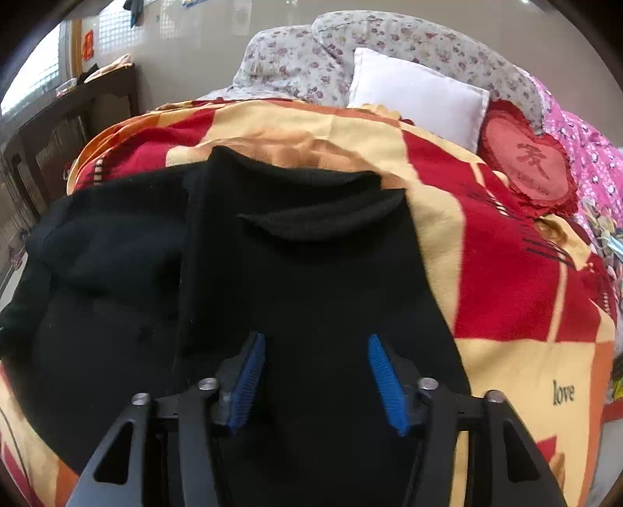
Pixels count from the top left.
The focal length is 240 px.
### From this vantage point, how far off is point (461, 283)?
About 14.4 centimetres.

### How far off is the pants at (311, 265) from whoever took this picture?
The pants at (311, 265) sits about 12.8 centimetres away.

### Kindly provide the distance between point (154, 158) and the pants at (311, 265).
20.0 centimetres

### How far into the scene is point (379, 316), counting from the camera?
Looks like 12.9 centimetres.

